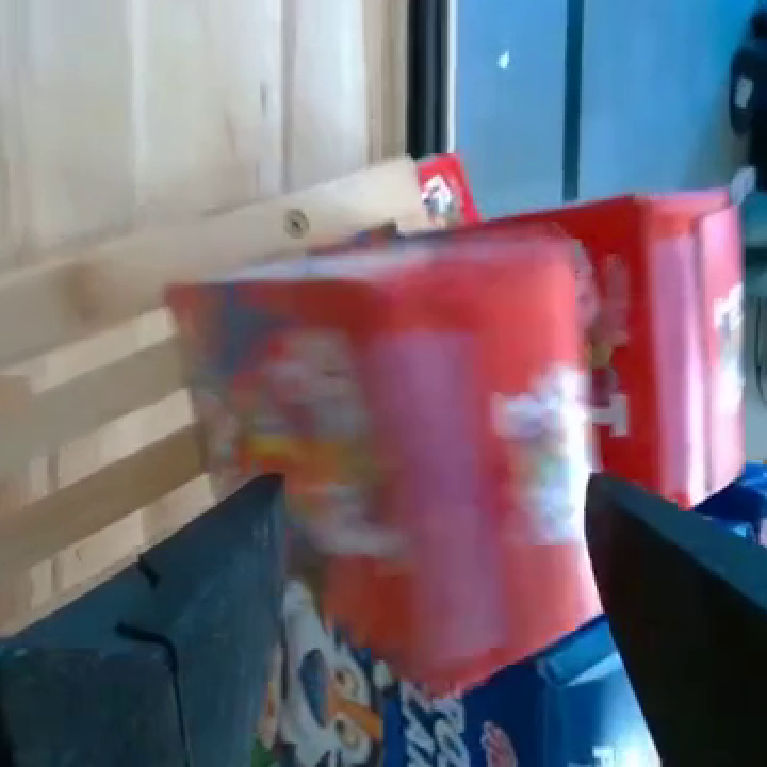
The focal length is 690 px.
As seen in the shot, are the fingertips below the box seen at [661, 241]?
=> yes
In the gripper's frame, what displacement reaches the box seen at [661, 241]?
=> right: 4.4 centimetres, up: 3.4 centimetres, forward: 4.2 centimetres
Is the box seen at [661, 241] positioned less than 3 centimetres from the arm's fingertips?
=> no
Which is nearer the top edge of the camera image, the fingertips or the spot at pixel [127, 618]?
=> the fingertips
